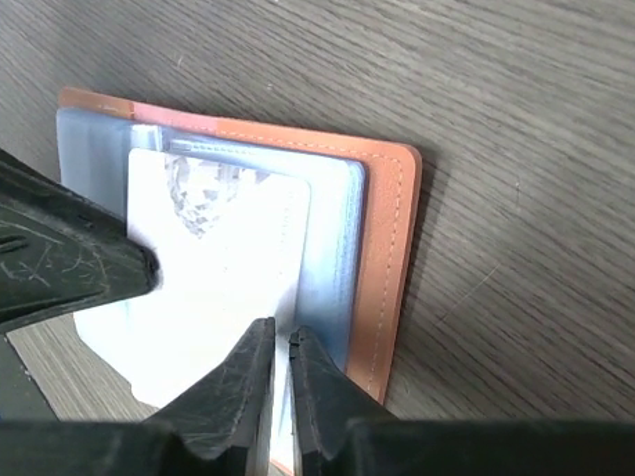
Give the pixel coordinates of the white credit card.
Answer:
column 212, row 262
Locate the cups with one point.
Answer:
Not in view
